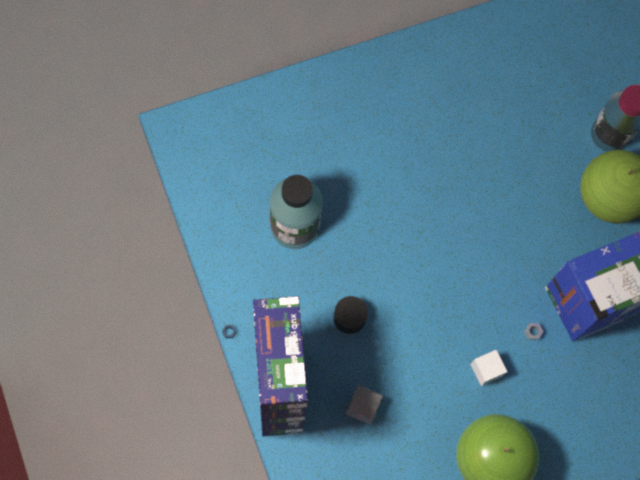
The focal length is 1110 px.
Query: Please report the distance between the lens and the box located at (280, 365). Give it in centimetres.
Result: 93.9 cm
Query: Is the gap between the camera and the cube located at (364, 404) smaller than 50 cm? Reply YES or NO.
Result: NO
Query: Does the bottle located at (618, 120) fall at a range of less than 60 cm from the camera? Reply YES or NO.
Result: NO
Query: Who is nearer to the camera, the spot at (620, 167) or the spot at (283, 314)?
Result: the spot at (283, 314)
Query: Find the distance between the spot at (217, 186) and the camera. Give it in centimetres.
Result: 118.5 cm
